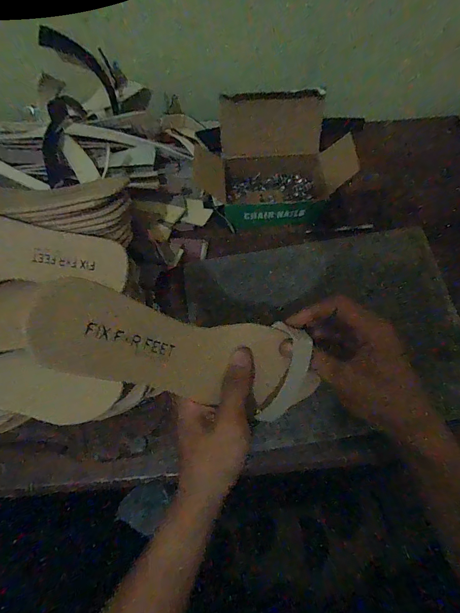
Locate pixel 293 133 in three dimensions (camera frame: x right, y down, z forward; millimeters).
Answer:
(76, -207, 389)

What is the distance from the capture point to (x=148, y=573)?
0.266 meters

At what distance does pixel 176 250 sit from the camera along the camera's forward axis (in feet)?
1.234

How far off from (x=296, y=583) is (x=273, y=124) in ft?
1.541

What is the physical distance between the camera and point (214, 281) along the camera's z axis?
14.82 inches

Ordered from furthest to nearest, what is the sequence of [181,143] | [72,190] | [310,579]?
1. [181,143]
2. [72,190]
3. [310,579]

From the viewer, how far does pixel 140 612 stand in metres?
0.248

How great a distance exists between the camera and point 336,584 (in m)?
0.284

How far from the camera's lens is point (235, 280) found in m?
0.379

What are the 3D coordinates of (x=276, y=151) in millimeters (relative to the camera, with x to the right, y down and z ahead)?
(57, -192, 402)

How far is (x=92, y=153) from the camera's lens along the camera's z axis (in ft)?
1.209

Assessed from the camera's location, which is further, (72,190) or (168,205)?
(168,205)

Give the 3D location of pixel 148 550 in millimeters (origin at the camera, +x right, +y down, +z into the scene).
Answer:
(-70, 207, 276)

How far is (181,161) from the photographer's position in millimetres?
404

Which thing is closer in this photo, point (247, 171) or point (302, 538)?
point (302, 538)

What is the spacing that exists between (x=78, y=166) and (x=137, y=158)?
0.066 m

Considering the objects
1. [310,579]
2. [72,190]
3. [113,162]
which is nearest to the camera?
[310,579]

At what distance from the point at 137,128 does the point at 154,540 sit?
0.438 m

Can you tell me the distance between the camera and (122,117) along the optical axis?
0.393m

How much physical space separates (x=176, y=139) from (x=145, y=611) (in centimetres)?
47.2

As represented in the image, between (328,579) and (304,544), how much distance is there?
30 mm

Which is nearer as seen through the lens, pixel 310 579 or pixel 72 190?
pixel 310 579
